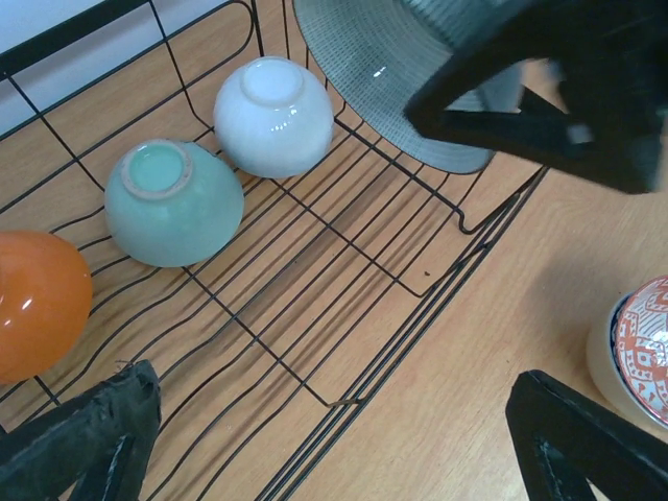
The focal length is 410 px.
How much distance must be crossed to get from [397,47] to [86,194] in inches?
13.22

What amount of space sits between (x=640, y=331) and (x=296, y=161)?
326mm

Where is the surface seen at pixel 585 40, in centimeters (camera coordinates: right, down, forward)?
(5.9, -4.8, 9.4)

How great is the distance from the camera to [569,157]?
121 millimetres

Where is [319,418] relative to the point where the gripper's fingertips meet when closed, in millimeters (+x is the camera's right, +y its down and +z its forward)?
(-9, 103, 232)

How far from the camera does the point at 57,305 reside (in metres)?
0.288

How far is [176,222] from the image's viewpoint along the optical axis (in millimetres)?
319

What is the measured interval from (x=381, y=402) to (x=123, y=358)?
0.705ft

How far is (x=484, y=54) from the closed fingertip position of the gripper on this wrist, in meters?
0.100

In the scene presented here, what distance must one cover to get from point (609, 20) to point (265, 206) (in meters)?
0.336

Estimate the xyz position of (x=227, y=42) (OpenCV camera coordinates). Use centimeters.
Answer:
(-12.6, -24.8, 49.2)

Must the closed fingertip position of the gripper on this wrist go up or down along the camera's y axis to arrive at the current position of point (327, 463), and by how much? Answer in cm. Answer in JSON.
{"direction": "down", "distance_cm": 13.4}

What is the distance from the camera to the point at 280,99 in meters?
0.349

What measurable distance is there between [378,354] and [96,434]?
295mm

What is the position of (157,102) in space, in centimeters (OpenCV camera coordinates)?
(-19.1, -15.9, 44.6)

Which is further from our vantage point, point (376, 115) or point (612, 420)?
point (376, 115)

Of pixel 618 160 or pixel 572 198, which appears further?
pixel 572 198

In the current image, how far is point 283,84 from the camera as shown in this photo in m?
0.353

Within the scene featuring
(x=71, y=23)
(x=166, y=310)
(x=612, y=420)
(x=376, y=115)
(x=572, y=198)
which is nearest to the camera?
(x=612, y=420)

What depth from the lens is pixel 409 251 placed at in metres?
0.393

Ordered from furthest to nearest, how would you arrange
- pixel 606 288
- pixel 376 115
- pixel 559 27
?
pixel 606 288
pixel 376 115
pixel 559 27

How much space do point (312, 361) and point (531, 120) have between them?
0.870 ft

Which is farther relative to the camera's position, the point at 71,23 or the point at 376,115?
the point at 71,23

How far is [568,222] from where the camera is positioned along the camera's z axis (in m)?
0.419

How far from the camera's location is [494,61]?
0.377 ft

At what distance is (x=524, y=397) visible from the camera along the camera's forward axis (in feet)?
0.286

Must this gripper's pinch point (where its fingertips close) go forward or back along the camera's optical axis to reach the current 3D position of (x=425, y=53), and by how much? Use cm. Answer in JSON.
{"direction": "forward", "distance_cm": 9.5}
